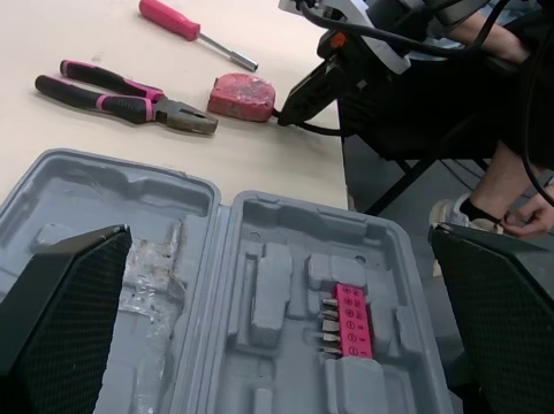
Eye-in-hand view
Q: How much farther than the spot at <444, 13> is the spot at <55, 78> from the camera, in m? No need to be exact.
A: 0.06 m
Q: How much farther than the spot at <134, 298> is the spot at <248, 106> from the camera, in m? No need to be exact.
A: 0.17 m
Q: How much farther than the spot at <104, 271> is the spot at <240, 374> from the camera, in m? No need to be exact.
A: 0.14 m
Q: I need the actual distance from the spot at <104, 271> to the spot at <248, 106>, not the on-screen one. In m, please. No need to be exact.
A: 0.34 m
Q: What is the distance between the camera and the spot at <291, 191>, in m? No need to be exact.
A: 0.36 m
